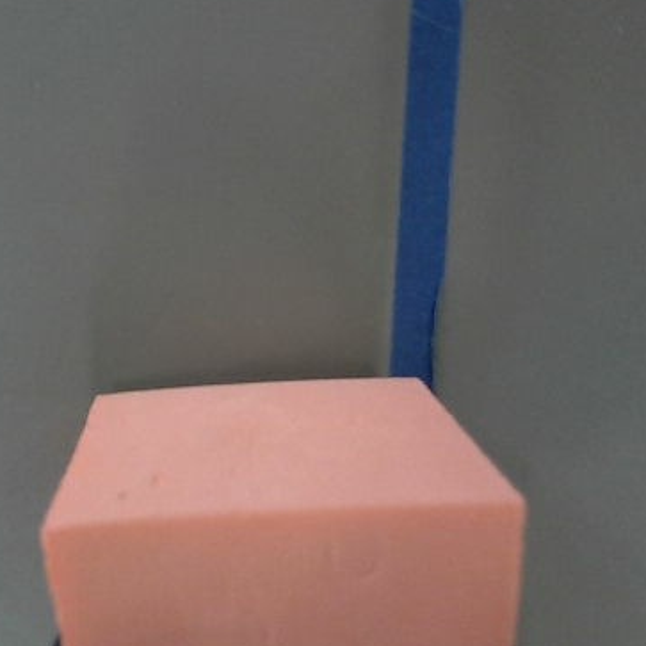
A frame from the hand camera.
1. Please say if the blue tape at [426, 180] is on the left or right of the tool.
right
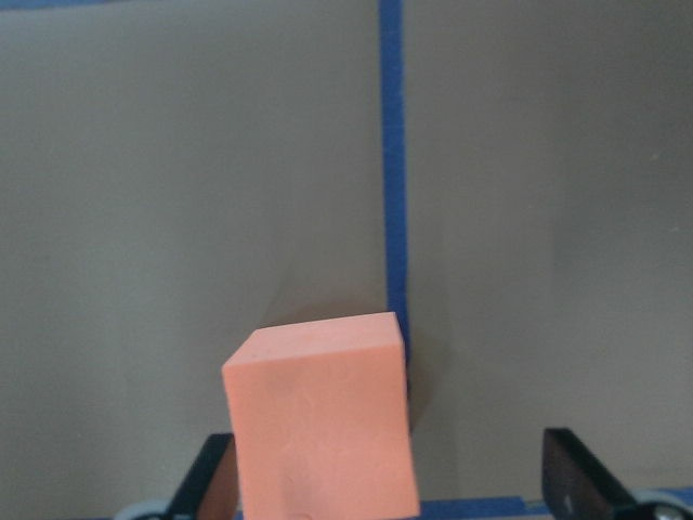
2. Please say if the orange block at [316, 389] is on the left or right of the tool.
left
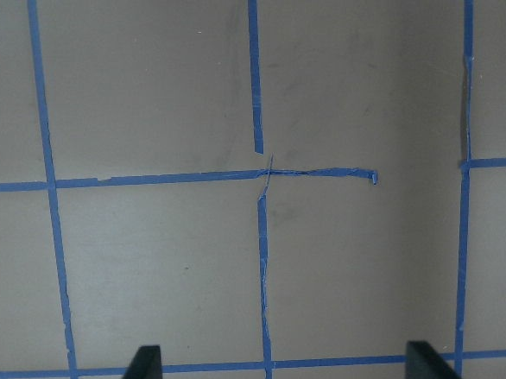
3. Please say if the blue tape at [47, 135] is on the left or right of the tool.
left
